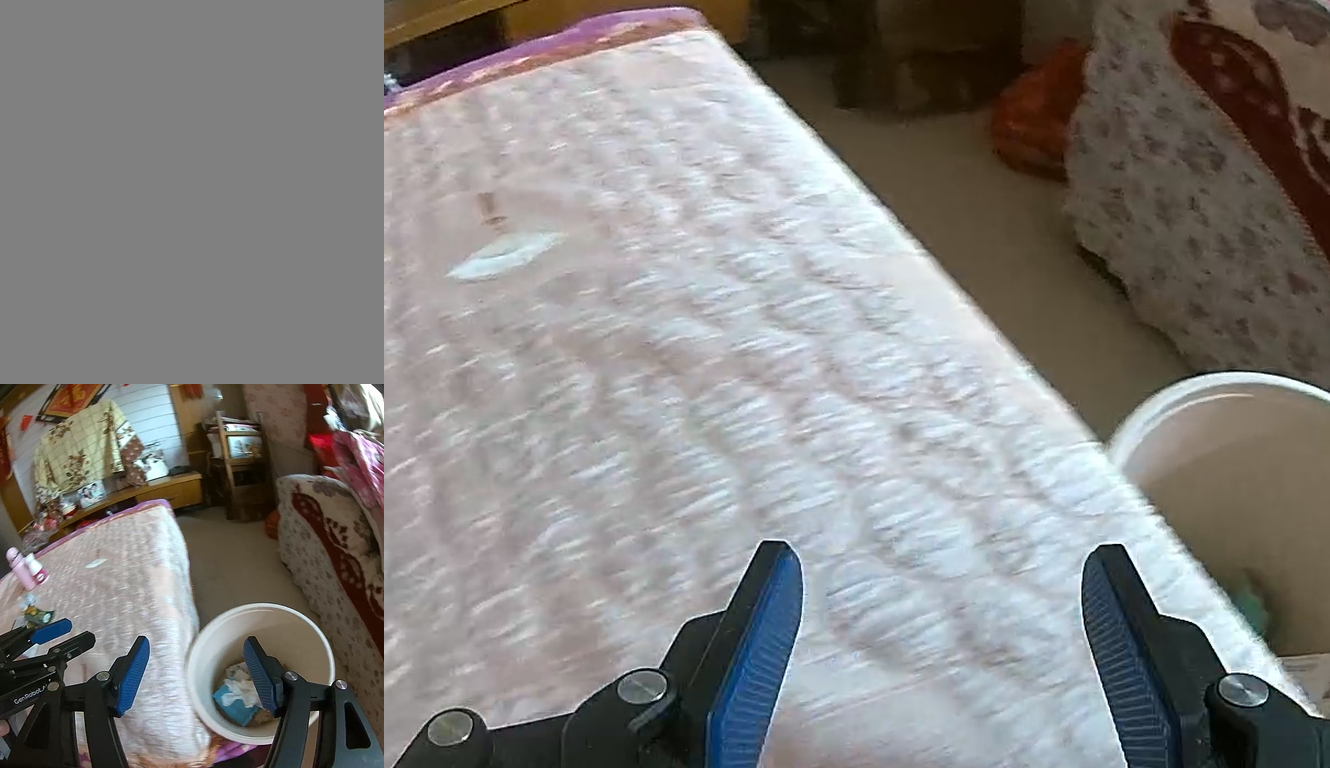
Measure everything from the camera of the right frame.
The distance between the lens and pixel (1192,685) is 7 centimeters.
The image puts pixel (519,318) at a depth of 29 centimeters.
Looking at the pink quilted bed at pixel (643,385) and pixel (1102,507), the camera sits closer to pixel (1102,507).
